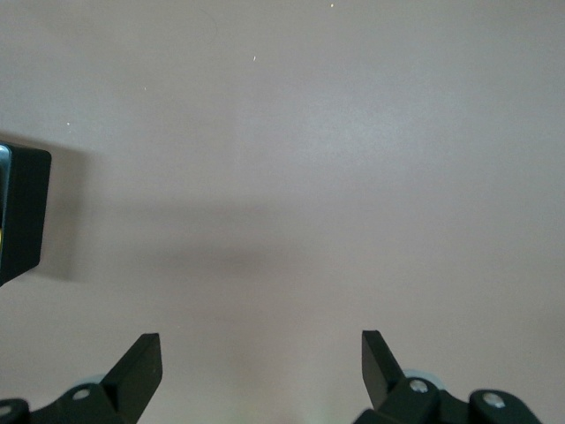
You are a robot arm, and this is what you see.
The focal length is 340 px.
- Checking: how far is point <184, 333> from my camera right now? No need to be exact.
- 26 inches
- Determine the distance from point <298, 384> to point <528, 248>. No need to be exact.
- 20 inches
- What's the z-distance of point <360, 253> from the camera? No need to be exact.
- 25 inches
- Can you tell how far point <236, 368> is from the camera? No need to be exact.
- 26 inches
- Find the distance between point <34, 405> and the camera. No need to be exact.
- 27 inches
